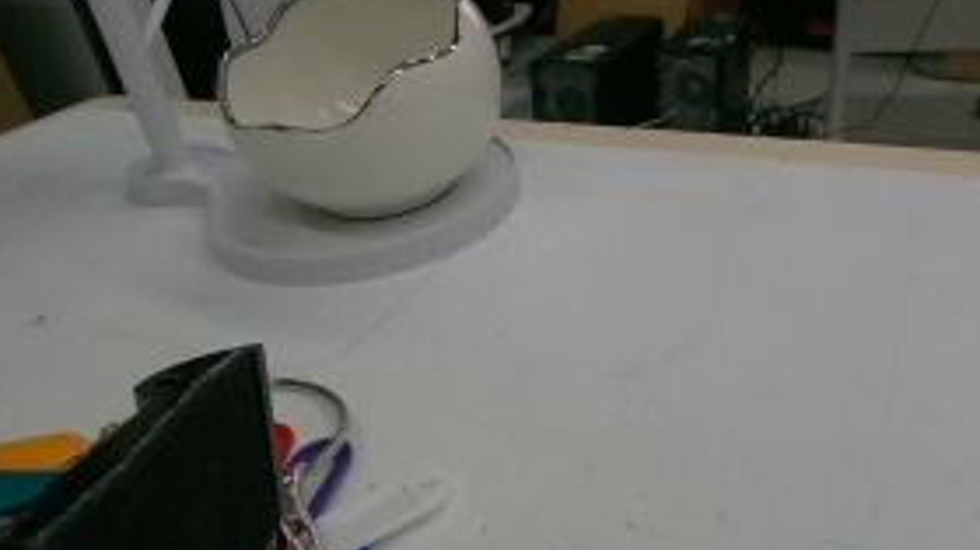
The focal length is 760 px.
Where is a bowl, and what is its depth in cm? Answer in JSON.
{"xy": [390, 43], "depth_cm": 40.4}
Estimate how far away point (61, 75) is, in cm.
192.1
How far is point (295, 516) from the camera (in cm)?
22.1
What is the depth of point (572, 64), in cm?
160.6
